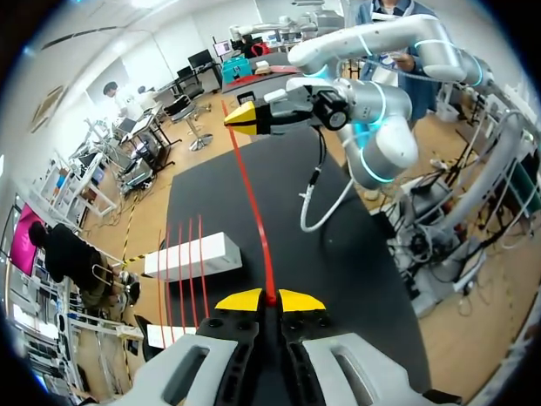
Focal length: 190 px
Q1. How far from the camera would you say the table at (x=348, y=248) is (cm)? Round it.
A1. 45 centimetres or so.

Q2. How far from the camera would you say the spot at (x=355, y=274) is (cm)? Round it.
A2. 41 centimetres or so.

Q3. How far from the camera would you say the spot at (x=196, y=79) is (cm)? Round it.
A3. 304 centimetres or so.

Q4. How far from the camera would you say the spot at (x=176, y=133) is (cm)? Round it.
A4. 300 centimetres or so.

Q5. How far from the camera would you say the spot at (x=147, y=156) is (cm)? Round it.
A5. 225 centimetres or so.

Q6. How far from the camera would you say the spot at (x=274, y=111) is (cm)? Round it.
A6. 24 centimetres or so.

